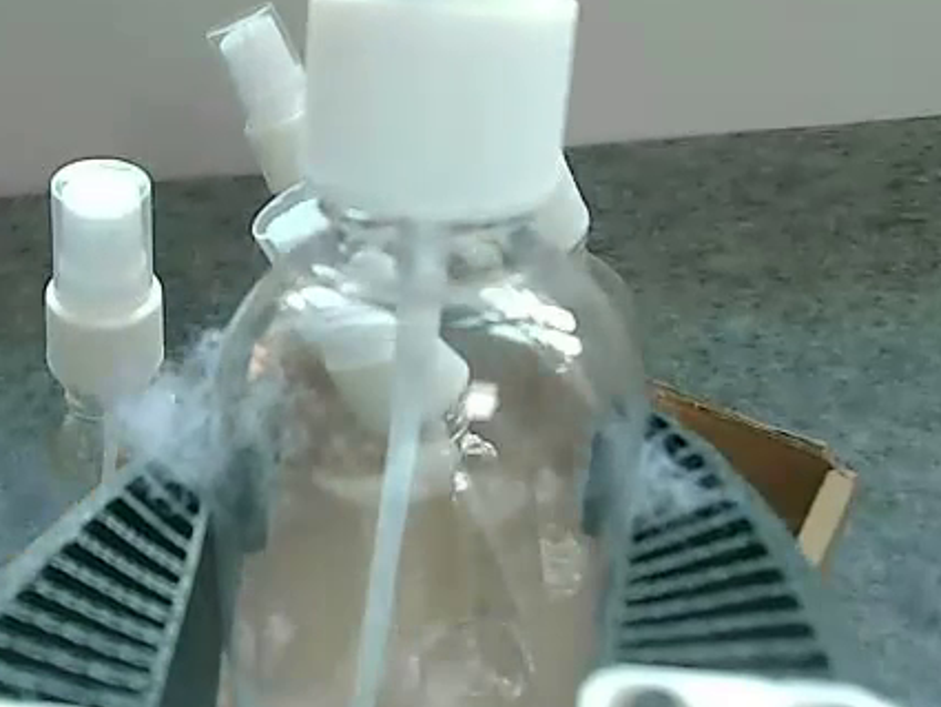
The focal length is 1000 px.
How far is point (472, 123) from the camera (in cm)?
8.1
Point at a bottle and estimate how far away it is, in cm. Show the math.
Location: (100, 293)
Edge pixels: (47, 328), (162, 328)
Span in pixels = 162 - 47 = 115 px
Real span ≈ 2.1 cm
Distance from the camera = focal length * real span / span in pixels = 1000 * 2.1 / 115 = 18.3 cm
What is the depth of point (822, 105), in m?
0.40
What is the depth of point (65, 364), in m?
0.19
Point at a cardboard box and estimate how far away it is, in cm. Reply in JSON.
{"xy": [795, 470], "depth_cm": 23.5}
